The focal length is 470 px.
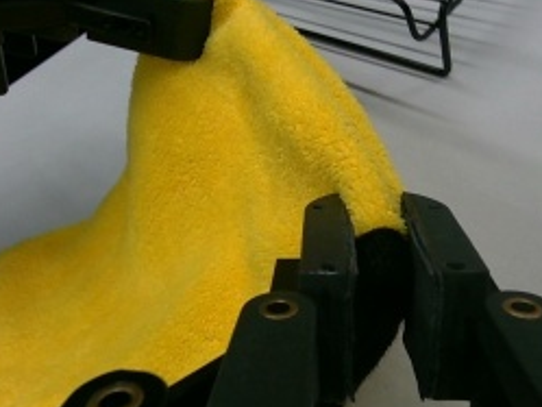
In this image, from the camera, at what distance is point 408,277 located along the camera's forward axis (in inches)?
3.50

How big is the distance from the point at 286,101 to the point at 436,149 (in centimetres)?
11.6

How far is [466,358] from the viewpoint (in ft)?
0.245

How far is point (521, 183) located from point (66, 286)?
21.2 centimetres

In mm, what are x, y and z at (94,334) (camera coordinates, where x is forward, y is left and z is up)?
(205, 72, -54)

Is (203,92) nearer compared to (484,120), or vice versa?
(203,92)

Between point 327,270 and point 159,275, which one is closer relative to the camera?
point 327,270

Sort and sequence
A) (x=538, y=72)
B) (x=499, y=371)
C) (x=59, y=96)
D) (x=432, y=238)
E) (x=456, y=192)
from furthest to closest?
(x=59, y=96) → (x=538, y=72) → (x=456, y=192) → (x=432, y=238) → (x=499, y=371)

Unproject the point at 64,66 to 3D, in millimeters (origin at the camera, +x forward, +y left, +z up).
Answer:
(398, 162, 109)

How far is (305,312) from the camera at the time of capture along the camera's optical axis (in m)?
0.068

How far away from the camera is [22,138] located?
13.77 inches

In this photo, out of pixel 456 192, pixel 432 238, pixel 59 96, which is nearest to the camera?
pixel 432 238

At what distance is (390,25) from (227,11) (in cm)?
15.2

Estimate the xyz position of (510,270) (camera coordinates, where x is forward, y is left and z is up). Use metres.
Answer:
(0.168, -0.091, -0.026)

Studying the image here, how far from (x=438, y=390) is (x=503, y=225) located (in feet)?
0.410

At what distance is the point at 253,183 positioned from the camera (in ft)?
0.492

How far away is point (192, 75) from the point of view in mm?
175

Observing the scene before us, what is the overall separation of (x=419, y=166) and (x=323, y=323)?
0.156 metres

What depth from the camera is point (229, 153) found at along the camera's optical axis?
16.4cm

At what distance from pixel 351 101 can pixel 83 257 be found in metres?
0.164

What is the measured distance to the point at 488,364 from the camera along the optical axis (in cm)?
6.7

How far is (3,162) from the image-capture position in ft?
1.115
